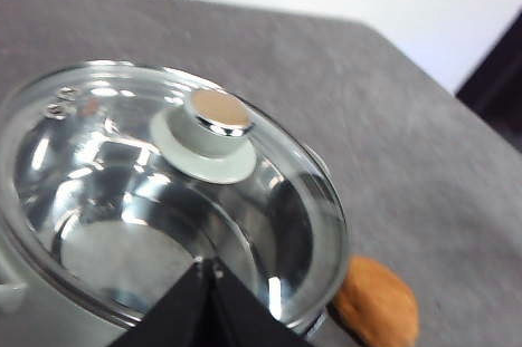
Q1. Does the end effector need a leftward or rightward shift to align with the potato located at (377,302)? Tell me briefly.
A1. The potato located at (377,302)? right.

Q2. In which direction and by how much should the end effector translate sideways to align with the lid located at (123,184) (millimetres)? No need to be exact. Tell me briefly.
A2. Roughly 70 mm left for the lid located at (123,184).

Q3. What offset, measured in the gripper's frame, separates the fingertips from the pot located at (34,324) (millimetres)? No need to be exact. Answer in a sentence.
A3. Shift 90 mm left, 94 mm down and 105 mm forward.

